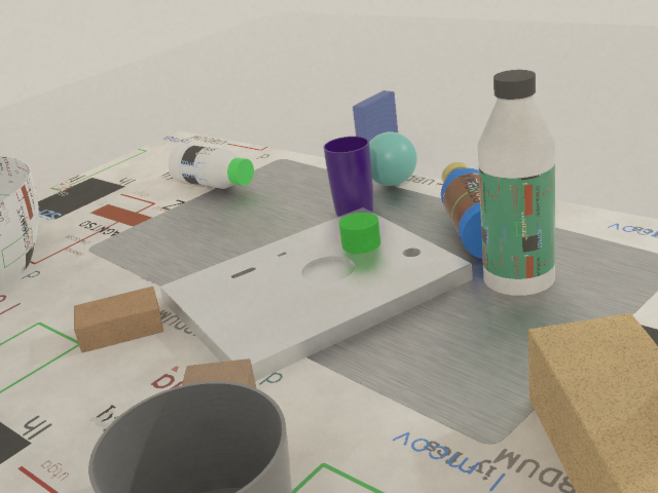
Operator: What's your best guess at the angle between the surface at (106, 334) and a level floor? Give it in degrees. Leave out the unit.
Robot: 90
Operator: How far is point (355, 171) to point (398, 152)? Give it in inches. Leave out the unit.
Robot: 2.8
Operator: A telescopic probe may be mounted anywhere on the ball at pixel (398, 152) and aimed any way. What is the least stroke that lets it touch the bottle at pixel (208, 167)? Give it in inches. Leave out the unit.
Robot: 5.1
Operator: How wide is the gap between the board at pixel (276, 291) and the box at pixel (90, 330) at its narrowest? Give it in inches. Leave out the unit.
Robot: 0.3
